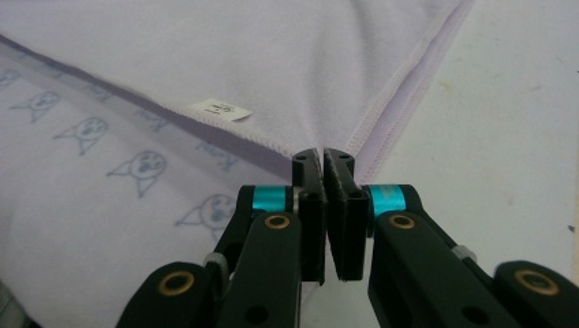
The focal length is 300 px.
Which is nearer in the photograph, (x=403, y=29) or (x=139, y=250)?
(x=139, y=250)

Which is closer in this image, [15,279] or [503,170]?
[15,279]

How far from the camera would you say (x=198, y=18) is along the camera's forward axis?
260 mm

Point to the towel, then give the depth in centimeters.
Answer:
[272, 53], 22.0 centimeters

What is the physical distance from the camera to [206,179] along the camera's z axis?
15.1 cm

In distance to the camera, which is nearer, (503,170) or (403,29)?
(503,170)

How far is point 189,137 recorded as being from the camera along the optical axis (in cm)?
17.1

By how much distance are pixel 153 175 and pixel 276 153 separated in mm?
65

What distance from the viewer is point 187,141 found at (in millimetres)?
169

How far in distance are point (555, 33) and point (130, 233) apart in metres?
0.312

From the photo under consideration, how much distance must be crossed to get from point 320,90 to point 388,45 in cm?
7.4

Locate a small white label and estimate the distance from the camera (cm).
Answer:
[220,110], 17.9 cm

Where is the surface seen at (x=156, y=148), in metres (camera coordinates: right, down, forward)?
(-0.074, -0.009, 0.166)

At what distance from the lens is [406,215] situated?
72 millimetres

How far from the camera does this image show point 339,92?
0.186m

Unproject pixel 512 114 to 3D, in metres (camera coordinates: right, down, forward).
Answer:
(0.130, -0.029, 0.171)

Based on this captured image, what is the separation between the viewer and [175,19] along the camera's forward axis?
10.29 inches

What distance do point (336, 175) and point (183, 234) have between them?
0.081 m

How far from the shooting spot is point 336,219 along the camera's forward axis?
0.275 feet
